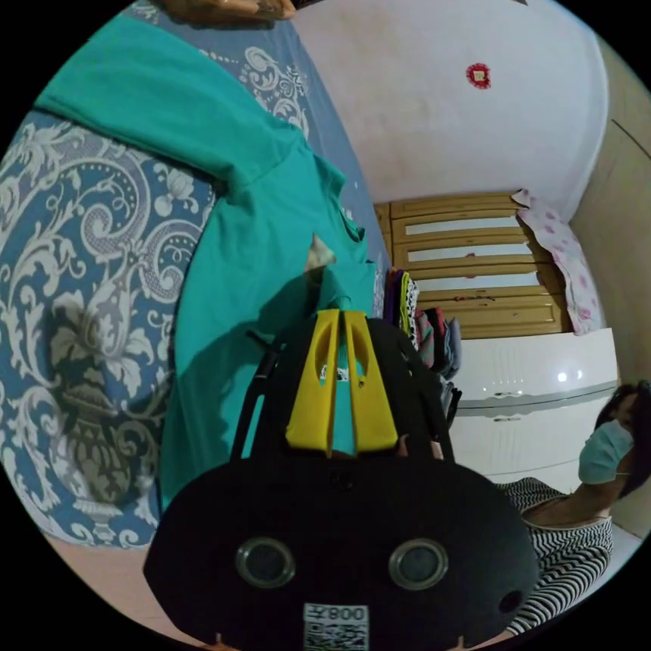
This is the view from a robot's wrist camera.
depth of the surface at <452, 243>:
2.3 m
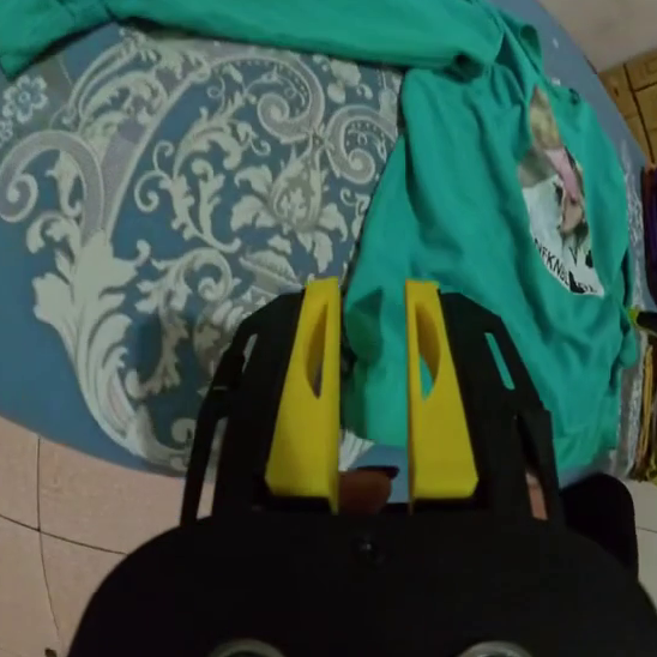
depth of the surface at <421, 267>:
0.3 m
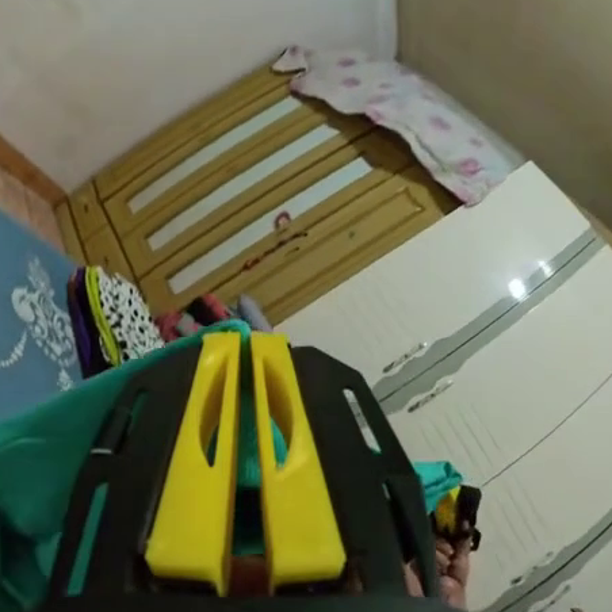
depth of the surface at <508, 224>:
2.2 m
